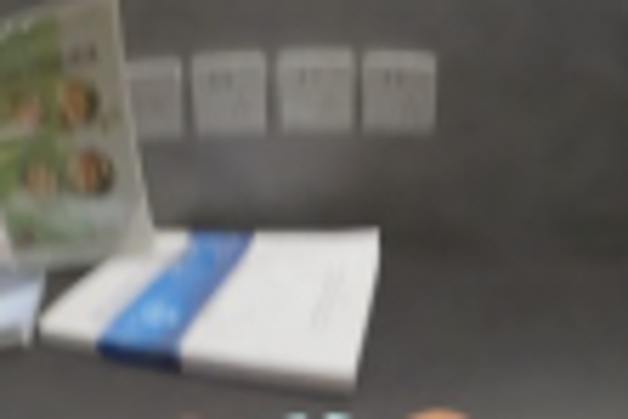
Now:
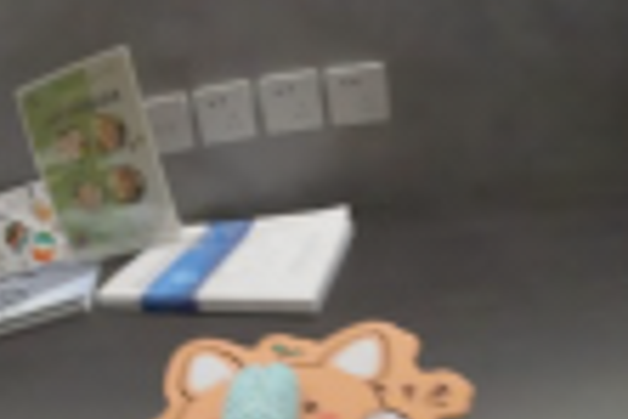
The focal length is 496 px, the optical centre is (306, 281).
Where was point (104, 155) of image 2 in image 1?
[67, 132]
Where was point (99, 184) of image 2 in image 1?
[55, 168]
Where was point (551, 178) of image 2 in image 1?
[597, 223]
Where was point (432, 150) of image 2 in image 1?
[476, 174]
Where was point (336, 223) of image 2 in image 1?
[367, 258]
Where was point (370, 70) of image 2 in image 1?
[418, 67]
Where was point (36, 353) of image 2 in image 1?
out of view
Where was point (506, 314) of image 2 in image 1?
[595, 406]
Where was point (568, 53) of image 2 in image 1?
out of view
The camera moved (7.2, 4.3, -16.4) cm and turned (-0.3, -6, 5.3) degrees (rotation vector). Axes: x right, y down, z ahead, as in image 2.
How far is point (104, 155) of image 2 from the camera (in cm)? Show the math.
Same point in image 1: (67, 132)
Lens distortion: too large to triangulate
Depth ≈ 69.4 cm
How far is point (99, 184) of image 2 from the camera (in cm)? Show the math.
Same point in image 1: (55, 168)
Lens distortion: too large to triangulate
Depth ≈ 71.5 cm
